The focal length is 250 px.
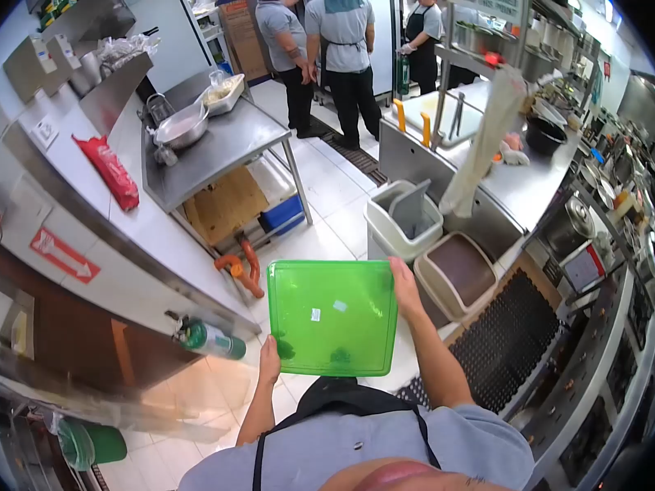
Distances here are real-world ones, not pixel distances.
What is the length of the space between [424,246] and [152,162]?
1494 mm

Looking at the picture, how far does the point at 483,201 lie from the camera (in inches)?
30.69

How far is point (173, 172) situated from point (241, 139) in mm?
411

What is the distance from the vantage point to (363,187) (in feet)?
6.138

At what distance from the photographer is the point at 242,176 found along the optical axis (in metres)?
1.537

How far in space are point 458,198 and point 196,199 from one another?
169.4cm

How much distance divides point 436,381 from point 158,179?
57.42 inches

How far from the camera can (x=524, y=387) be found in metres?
1.000

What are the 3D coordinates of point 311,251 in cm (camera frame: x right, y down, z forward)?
(-10.8, 3.9, 173.4)

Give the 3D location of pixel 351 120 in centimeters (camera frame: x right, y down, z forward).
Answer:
(21.3, -106.8, 195.9)

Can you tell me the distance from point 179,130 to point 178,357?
4.830ft

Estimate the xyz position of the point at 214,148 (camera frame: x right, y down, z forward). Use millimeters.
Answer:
(-579, -508, 1140)

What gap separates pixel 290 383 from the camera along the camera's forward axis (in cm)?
122.6

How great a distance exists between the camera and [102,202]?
0.453 m

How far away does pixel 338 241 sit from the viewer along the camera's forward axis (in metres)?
1.744

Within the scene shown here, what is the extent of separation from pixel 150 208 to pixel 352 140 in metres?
1.823

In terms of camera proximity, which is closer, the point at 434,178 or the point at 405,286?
the point at 405,286

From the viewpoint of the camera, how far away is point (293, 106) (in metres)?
2.062

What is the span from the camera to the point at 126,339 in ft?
4.792
